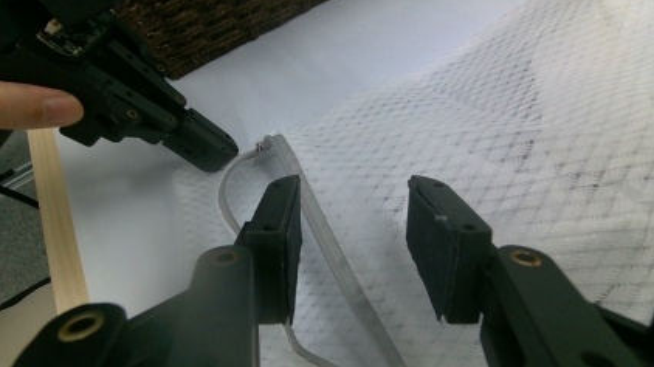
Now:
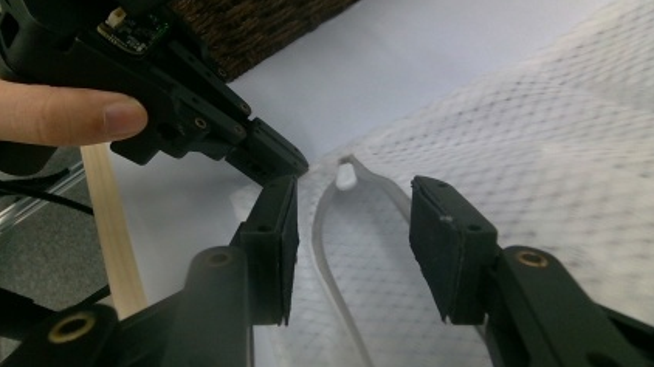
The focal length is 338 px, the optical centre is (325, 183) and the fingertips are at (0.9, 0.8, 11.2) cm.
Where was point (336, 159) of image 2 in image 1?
[260, 145]
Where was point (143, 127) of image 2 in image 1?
[80, 117]
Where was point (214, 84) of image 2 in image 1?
[151, 79]
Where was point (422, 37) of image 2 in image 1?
[339, 51]
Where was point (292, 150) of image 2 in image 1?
[223, 137]
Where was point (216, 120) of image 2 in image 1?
[148, 111]
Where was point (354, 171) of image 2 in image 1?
[270, 156]
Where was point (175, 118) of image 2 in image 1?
[108, 110]
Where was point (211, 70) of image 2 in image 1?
[149, 66]
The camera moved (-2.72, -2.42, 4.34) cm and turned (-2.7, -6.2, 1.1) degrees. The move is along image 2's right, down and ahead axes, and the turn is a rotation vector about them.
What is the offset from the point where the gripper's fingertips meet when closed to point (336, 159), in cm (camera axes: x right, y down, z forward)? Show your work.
Same point in image 1: (260, 145)
Lens distortion: small
With the camera's turn undone = (260, 145) rotated by (2.7, 6.2, -1.1) degrees = (296, 130)
Disparity in x = 296 - 336 = -40 px
Pixels from centre = 296 - 325 = -29 px
Depth = (focal length · move right - pixels from centre · move ahead) / disparity = (338 · (-2.72) - (-29) · 4.34) / (-40) = (-919.36 - (-125.86)) / (-40) = -793.5 / (-40) = 19.8 cm
Right of the camera = (x - centre x) · depth / focal length = (336 - 325) · 19.8 / 338 = 0.6 cm
Down from the camera = (y - centre y) · depth / focal length = (159 - 183) · 19.8 / 338 = -1.4 cm
From the fingertips = (right, down, depth) - fingertips = (0.6, -1.4, 19.8) - (0.9, 0.8, 11.2) = (-0.3, -2.2, 8.6) cm
Would closing now pinch that exact spot? no
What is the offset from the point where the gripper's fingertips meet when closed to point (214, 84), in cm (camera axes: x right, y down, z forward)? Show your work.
Same point in image 1: (151, 79)
Lens distortion: small, but there's too little parallax to triangulate reliably
Depth by eye ≈ 15.9 cm
Right of the camera = (x - centre x) · depth / focal length = (214 - 325) · 15.9 / 338 = -5.2 cm
Down from the camera = (y - centre y) · depth / focal length = (84 - 183) · 15.9 / 338 = -4.7 cm
From the fingertips = (right, down, depth) - fingertips = (-5.2, -4.7, 15.9) - (0.9, 0.8, 11.2) = (-6.1, -5.5, 4.7) cm
Would closing now pinch that exact spot? no
